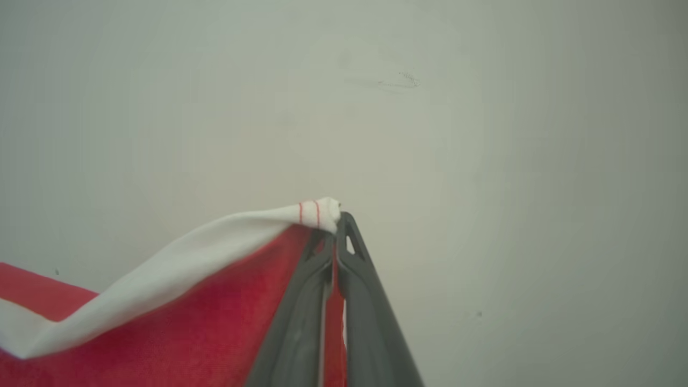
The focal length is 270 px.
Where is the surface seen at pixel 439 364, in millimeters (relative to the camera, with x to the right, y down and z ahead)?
(135, 214, 370)

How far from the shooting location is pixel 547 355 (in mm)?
382

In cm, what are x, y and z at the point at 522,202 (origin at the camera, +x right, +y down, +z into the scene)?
(26.0, -1.6, 38.0)

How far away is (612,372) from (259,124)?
2.185 feet

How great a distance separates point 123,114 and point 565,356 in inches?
29.31

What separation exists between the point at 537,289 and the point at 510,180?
167 mm

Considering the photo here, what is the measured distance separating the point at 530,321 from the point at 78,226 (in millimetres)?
635

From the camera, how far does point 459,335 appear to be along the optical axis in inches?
14.48

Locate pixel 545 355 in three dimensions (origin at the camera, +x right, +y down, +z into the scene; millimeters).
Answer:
(302, 213, 382)

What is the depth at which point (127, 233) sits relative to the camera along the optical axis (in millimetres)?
330

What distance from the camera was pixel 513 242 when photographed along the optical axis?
15.07 inches

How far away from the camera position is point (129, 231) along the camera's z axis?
0.330 metres

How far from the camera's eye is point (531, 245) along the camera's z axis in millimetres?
382

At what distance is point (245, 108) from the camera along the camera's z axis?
1.237 ft

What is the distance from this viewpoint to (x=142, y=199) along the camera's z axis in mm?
359

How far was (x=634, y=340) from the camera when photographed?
381mm

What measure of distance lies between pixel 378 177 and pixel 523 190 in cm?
21.3

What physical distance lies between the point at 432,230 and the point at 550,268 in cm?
18.4
